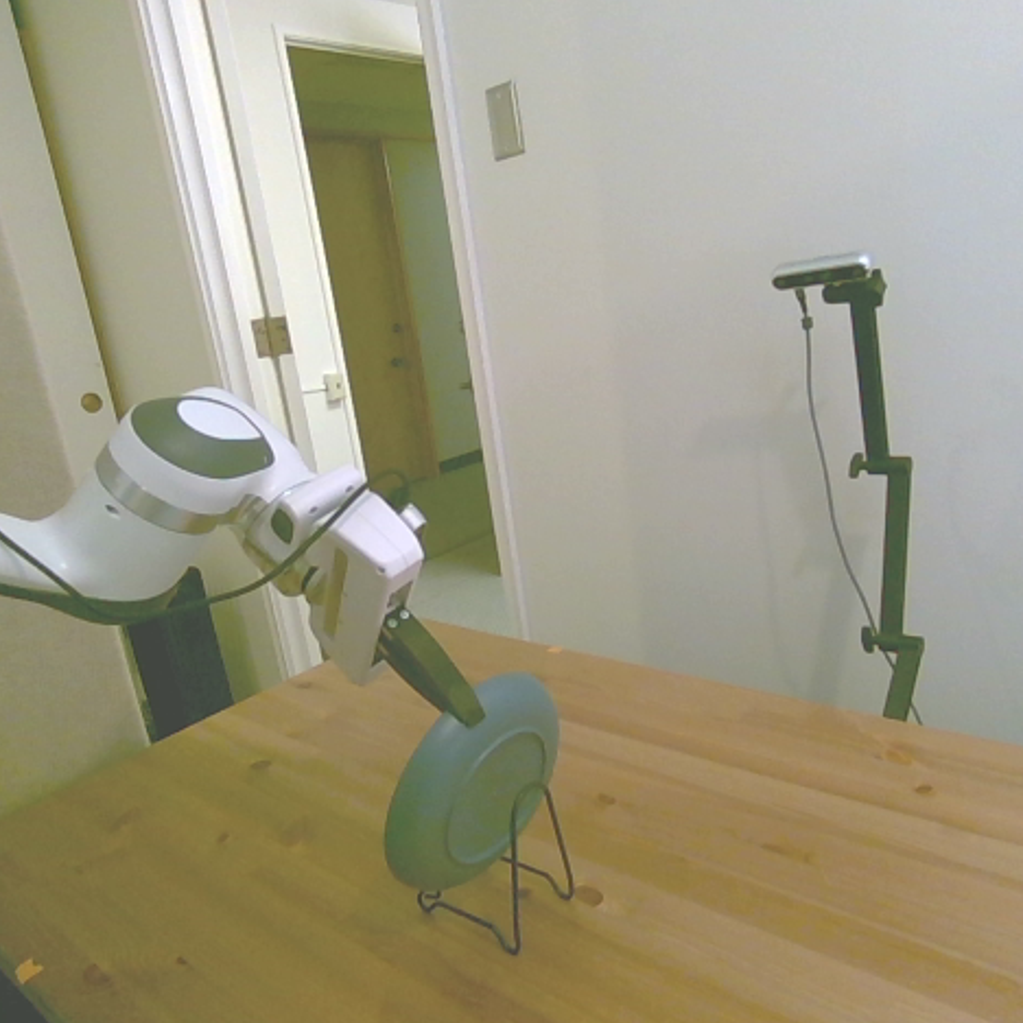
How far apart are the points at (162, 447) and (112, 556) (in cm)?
9.0
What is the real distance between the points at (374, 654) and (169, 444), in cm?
24.5
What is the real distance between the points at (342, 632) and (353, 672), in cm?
4.6
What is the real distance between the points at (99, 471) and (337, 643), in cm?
22.7
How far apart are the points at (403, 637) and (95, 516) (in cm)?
22.8
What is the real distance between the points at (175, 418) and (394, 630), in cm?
21.3
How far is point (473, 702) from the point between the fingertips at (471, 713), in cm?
1.0
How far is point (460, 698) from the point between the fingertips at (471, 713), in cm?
1.6
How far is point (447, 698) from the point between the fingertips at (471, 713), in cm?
2.4
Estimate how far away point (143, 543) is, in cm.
59.7
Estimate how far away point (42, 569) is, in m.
0.582
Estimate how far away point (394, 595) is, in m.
0.652
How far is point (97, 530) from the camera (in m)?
0.592
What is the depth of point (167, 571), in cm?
62.3
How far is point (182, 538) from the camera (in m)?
0.609
